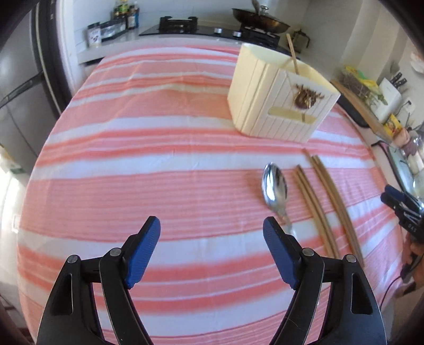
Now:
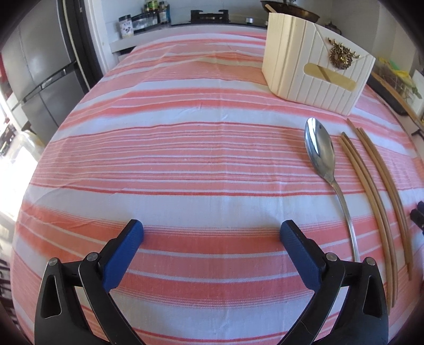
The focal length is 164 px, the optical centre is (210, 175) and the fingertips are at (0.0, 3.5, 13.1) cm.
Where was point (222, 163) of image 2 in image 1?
[197, 211]
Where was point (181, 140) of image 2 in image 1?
[161, 190]
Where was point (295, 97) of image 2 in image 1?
[257, 133]
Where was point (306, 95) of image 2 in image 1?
[268, 131]
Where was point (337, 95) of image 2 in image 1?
[296, 129]
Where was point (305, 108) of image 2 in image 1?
[266, 144]
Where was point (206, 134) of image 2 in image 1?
[181, 183]
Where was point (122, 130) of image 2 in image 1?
[106, 178]
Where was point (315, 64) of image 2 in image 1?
[279, 106]
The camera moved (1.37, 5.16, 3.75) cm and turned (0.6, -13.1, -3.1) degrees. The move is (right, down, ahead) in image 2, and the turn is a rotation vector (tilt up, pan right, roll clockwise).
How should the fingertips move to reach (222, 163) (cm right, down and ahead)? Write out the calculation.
Same point in image 1: (197, 211)
Lens distortion: small
Without the rotation = (197, 211) rotated by (-0.6, 13.1, 3.1) degrees = (233, 213)
Parallax in y = 213 − 163 = 50 px
Pixels from centre = 213 − 175 = 38 px
Depth = (focal length × move down − pixels from centre × move ahead) / parallax = (164 × 5.16 − 38 × 3.75) / 50 = (846.24 − 142.5) / 50 = 703.74 / 50 = 14.1 cm
Right of the camera = (x − centre x) × depth / focal length = (222 − 210) × 14.1 / 164 = 1.0 cm
Down from the camera = (y − centre y) × depth / focal length = (163 − 175) × 14.1 / 164 = -1.0 cm
From the fingertips = (right, down, depth) − fingertips = (1.0, -1.0, 14.1) − (0.0, 3.5, 13.1) = (1.0, -4.5, 1.0) cm
Would the fingertips close on that exact spot? no
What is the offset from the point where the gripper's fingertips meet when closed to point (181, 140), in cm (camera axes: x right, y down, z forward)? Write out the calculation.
Same point in image 1: (161, 190)
Lens distortion: small
Without the rotation = (161, 190) rotated by (-0.6, 13.1, 3.1) degrees = (199, 190)
Parallax in y = 190 − 140 = 50 px
Pixels from centre = 190 − 175 = 15 px
Depth = (focal length × move down − pixels from centre × move ahead) / parallax = (164 × 5.16 − 15 × 3.75) / 50 = (846.24 − 56.25) / 50 = 789.99 / 50 = 15.8 cm
Right of the camera ≈ -2.9 cm
Down from the camera ≈ -3.5 cm
From the fingertips = (right, down, depth) − fingertips = (-2.9, -3.5, 15.8) − (0.0, 3.5, 13.1) = (-2.9, -7.0, 2.7) cm
Would the fingertips close on that exact spot? no
